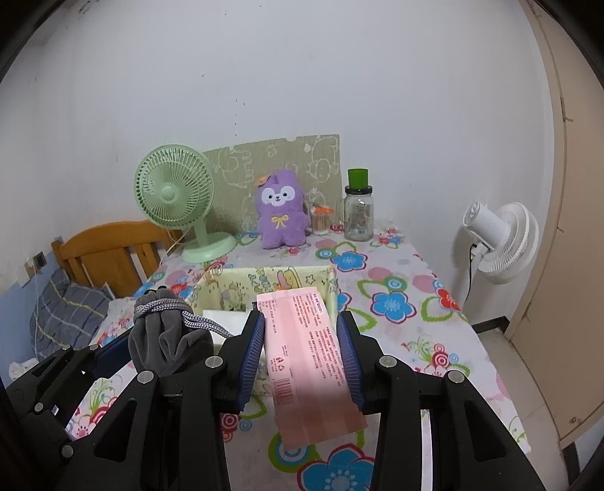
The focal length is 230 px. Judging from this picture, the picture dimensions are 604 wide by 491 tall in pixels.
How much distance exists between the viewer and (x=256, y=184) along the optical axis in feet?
2.18

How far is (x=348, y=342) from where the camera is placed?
0.311ft

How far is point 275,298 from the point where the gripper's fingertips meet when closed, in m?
0.03

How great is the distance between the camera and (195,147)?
63.2cm

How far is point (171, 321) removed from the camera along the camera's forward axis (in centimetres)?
12.2

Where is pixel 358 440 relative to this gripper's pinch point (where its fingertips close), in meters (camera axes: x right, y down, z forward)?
(0.063, 0.164, 0.064)

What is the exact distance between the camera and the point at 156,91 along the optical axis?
0.52m

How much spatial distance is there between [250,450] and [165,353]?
0.602 ft

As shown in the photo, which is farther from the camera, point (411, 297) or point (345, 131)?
point (345, 131)

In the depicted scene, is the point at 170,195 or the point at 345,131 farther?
the point at 345,131

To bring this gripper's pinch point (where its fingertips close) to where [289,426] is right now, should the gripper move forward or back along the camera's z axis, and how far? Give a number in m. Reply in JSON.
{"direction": "back", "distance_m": 0.040}

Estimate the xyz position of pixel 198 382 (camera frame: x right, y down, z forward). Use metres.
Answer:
(-0.034, 0.042, 0.065)

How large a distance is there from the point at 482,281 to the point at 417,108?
33.08 inches

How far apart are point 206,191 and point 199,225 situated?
15.1cm

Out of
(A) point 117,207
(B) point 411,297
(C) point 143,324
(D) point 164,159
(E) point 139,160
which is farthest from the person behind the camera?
(A) point 117,207

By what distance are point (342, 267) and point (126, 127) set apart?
34.81 inches

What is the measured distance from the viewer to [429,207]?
71.0 cm

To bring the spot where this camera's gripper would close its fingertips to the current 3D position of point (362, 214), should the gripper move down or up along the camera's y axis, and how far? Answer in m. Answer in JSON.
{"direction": "up", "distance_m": 0.151}

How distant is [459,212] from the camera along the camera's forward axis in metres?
0.71

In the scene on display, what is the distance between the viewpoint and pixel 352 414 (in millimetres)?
90

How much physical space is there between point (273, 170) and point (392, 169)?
0.37 meters

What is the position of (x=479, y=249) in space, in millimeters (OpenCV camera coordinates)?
(592, -32, 603)

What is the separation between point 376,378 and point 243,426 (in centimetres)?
23.6

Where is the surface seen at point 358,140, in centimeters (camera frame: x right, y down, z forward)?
(17.4, -35.6, 62.3)

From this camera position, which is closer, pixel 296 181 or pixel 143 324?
pixel 143 324

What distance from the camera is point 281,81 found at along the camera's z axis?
53.8 cm

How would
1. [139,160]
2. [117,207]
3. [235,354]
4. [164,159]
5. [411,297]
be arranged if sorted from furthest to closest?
[117,207], [139,160], [164,159], [411,297], [235,354]
